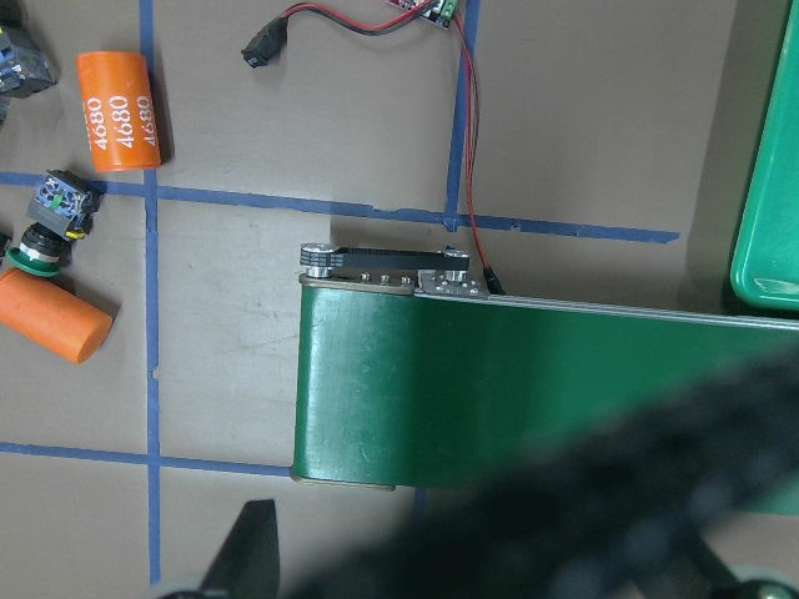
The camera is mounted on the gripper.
[request] Measure the sideways offset of the green tray seen at (764, 187) from the jaws. Measure in centimeters.
[reply] Right by 25.8 cm.
[request] Work out how far the gripper fingertips are from the conveyor belt seen at (400, 376). Measure in centimeters.
[reply] 26.5 cm.
[request] In the end effector frame, what up/down move lines me up with the green tray seen at (764, 187) (centimeters)?
[reply] Up by 11.1 cm.
[request] Given the gripper's current pointing direction, how far ahead of the fingertips is the green tray seen at (764, 187) (centimeters)?
[reply] 29.1 cm.
